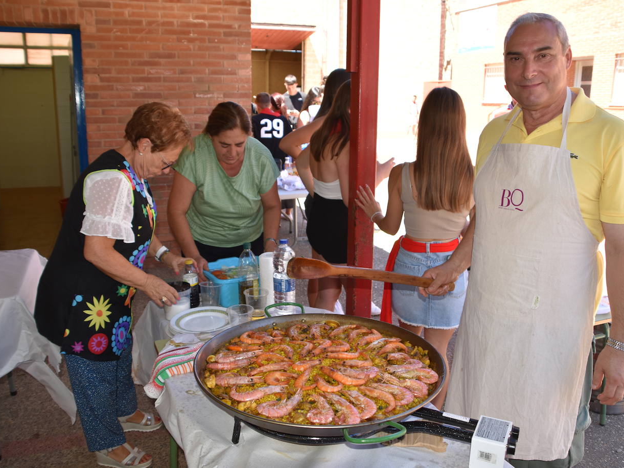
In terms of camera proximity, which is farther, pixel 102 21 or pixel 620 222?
pixel 102 21

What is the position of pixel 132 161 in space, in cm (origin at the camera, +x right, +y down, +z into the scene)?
(-88, -35, 244)

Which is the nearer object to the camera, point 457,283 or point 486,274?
point 486,274

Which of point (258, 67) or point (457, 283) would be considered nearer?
point (457, 283)

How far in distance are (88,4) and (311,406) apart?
20.0 feet

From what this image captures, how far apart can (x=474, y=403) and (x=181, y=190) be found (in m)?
2.17

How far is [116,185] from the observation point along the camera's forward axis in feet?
7.37

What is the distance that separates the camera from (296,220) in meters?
7.69

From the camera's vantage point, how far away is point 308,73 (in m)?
18.2

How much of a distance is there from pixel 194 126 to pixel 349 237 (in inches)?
159

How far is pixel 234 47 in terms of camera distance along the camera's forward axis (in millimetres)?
6498

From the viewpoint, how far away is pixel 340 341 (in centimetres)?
196

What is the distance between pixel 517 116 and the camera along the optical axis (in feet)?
6.71

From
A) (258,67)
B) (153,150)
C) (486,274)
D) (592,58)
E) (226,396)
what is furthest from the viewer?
(258,67)

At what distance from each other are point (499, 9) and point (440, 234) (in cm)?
2121

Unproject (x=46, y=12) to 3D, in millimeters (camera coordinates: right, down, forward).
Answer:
(-3112, -2594, 5865)

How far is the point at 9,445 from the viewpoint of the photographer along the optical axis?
3169 millimetres

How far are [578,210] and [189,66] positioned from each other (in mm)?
5663

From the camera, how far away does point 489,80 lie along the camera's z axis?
21.3m

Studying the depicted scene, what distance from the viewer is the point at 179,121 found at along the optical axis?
2441mm

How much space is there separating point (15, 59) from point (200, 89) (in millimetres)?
7771

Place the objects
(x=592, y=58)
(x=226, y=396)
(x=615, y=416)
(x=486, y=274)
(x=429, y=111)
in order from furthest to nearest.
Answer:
(x=592, y=58) → (x=615, y=416) → (x=429, y=111) → (x=486, y=274) → (x=226, y=396)

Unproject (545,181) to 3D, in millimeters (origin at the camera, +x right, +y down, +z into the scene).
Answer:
(844, -189, 1800)
